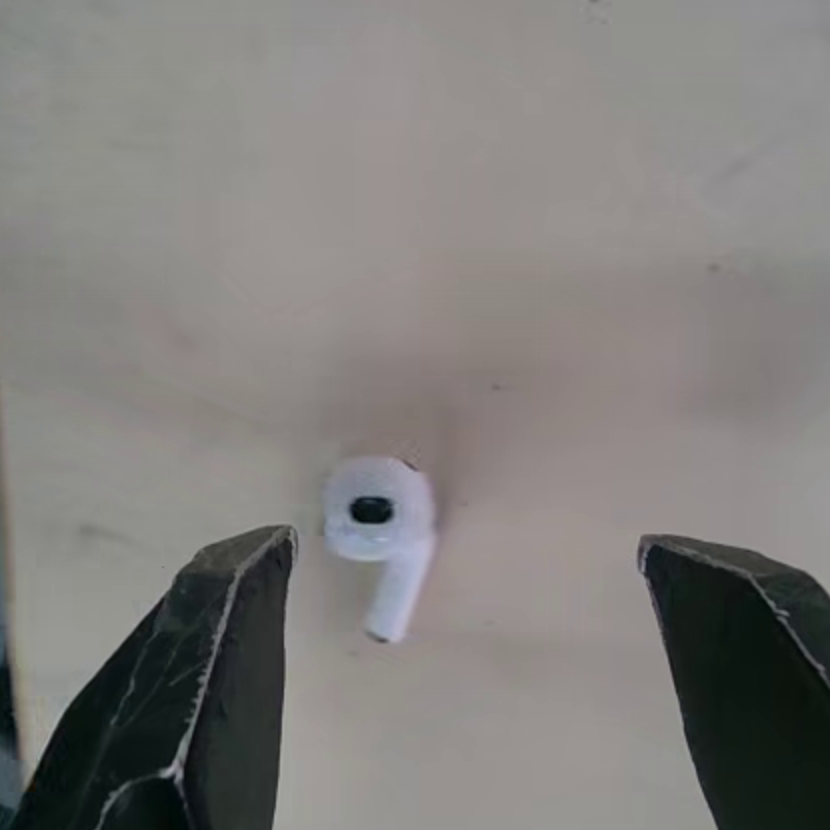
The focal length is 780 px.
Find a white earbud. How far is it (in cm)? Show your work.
Pixel: (377, 503)
Endpoints: (329, 549), (433, 549)
Apparent size = 433 - 329 = 104 px
True size ≈ 1.5 cm
Depth = focal length · true size / apparent size = 780 · 1.5 / 104 = 11.2 cm
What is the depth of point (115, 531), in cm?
11.3
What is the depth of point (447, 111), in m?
0.095
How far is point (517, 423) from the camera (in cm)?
10.9
